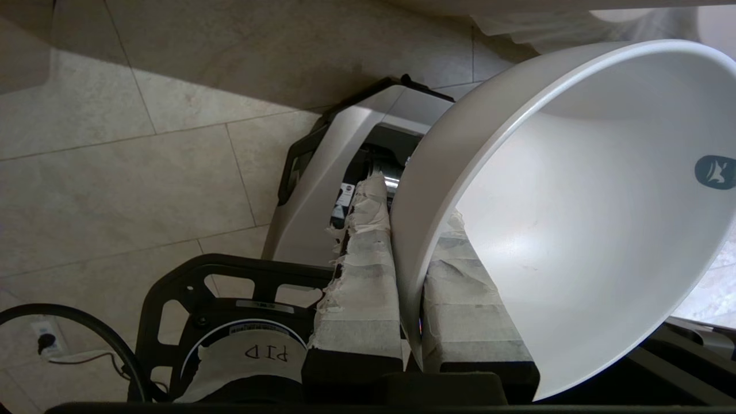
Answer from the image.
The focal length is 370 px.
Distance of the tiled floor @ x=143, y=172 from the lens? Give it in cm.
102.5 cm
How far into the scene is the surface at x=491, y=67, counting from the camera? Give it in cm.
108.3 cm
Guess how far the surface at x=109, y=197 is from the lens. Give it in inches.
40.8 in
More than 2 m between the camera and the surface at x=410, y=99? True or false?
false
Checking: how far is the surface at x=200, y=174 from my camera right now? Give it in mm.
1058 mm
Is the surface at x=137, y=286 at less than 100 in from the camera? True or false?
true
